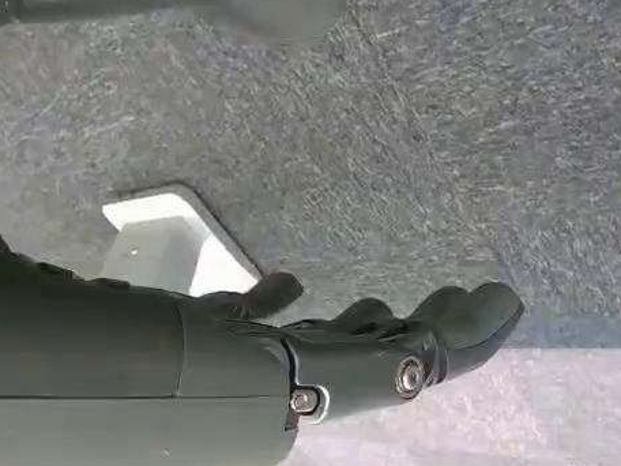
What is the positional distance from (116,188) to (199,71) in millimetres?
437

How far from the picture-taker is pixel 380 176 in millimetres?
924

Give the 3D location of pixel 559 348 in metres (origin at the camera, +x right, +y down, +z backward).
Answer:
(0.463, 0.214, -1.063)

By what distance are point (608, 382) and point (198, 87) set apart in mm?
911

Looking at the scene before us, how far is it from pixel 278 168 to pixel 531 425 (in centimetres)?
83.1

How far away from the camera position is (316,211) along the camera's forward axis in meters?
1.048

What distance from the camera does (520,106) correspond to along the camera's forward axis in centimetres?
73.5

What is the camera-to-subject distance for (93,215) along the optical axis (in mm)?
1370

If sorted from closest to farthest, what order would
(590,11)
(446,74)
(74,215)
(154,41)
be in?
(590,11) < (446,74) < (154,41) < (74,215)

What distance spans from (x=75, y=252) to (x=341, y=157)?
904mm

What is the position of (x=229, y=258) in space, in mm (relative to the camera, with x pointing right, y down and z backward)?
(-162, 51, -1224)

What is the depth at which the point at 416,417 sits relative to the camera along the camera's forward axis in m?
1.473

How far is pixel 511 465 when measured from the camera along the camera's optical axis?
1.473 meters

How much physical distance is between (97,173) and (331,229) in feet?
1.682

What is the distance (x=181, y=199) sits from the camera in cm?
114.4

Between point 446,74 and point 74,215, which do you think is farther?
point 74,215

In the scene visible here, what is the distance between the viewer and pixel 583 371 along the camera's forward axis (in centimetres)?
108.5

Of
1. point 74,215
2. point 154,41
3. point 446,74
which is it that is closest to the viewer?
point 446,74

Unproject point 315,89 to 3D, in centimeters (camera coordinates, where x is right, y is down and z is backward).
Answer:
(0.8, -20.7, -84.9)

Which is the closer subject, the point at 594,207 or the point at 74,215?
the point at 594,207

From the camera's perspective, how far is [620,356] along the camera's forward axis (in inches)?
39.87

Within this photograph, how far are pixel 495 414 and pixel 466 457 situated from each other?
0.892 ft

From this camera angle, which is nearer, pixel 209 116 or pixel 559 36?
pixel 559 36
